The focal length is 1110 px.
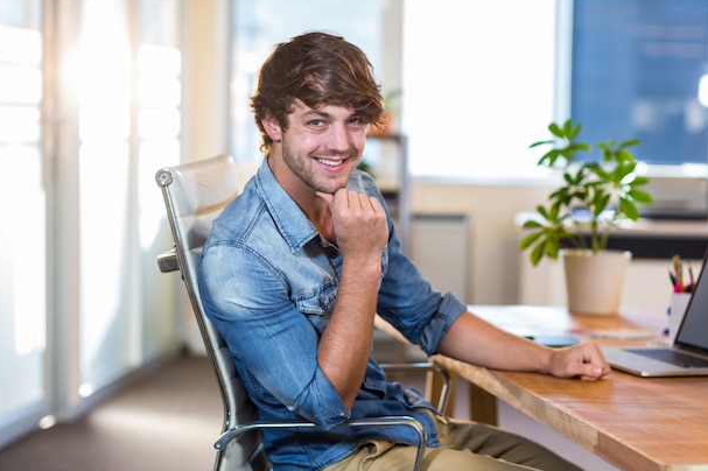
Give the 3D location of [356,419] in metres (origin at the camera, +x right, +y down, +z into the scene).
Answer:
(0.00, 0.30, 1.82)

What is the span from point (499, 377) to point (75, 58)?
2832 millimetres

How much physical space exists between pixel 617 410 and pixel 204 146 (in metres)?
4.47

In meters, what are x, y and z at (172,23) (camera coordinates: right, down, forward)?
(-0.92, -1.07, 5.60)

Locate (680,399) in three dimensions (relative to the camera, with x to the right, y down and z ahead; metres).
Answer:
(0.53, 0.27, 1.80)

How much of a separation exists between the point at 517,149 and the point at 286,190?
413cm

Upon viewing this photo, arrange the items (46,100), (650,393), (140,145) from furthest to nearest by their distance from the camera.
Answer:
(140,145) → (46,100) → (650,393)

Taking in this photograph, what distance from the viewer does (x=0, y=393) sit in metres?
3.86

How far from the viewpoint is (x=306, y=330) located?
1.79 m

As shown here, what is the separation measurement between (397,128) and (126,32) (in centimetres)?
158

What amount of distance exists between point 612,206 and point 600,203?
273 cm

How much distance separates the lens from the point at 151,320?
17.9 ft

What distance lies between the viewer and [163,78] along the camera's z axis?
18.0 feet

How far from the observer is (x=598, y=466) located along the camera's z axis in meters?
3.82

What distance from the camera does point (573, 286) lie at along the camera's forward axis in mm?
2843

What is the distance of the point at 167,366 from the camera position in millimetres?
5560

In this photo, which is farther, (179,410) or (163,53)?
(163,53)

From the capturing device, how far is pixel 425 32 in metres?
5.94

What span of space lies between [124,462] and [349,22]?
294cm

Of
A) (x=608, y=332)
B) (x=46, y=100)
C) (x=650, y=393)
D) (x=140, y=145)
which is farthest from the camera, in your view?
(x=140, y=145)

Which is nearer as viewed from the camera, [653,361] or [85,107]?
[653,361]

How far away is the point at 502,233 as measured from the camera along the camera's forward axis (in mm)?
5888
